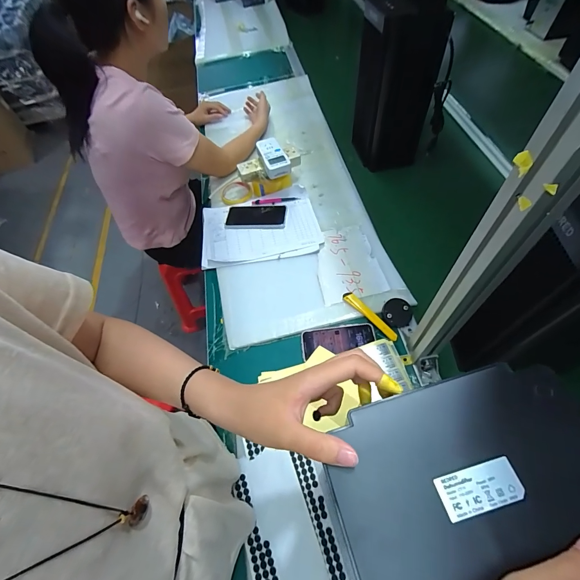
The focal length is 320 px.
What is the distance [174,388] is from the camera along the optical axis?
322 millimetres

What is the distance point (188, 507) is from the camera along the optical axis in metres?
0.356

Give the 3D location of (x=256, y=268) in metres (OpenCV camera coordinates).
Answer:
(-0.081, -0.052, 0.768)

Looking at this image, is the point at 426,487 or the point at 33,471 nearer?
the point at 33,471

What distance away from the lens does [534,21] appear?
1.231 meters

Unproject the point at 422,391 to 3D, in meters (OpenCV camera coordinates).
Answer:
(0.103, 0.079, 0.245)

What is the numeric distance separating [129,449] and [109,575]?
0.077 meters

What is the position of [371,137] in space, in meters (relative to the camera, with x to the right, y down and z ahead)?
(0.271, -0.508, 1.049)

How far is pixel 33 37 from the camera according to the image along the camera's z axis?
0.630 m

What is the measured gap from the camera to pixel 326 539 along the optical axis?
48.1 cm

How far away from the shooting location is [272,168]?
78.9 cm

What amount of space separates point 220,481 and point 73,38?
861mm

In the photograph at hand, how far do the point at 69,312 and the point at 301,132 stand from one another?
38.81 inches

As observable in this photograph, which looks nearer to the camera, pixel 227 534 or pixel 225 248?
pixel 227 534

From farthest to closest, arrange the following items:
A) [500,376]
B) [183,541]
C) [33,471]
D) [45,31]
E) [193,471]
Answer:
[45,31]
[193,471]
[183,541]
[500,376]
[33,471]

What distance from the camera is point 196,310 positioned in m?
1.368

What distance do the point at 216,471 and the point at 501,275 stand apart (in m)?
0.449

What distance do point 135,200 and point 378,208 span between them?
84.3 centimetres

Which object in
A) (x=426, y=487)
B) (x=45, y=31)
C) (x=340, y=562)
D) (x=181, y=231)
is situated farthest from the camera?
(x=181, y=231)

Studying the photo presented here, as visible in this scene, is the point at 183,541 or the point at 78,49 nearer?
the point at 183,541

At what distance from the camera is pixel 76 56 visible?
2.121ft

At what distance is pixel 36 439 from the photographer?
19.2 cm

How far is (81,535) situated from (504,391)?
311 millimetres
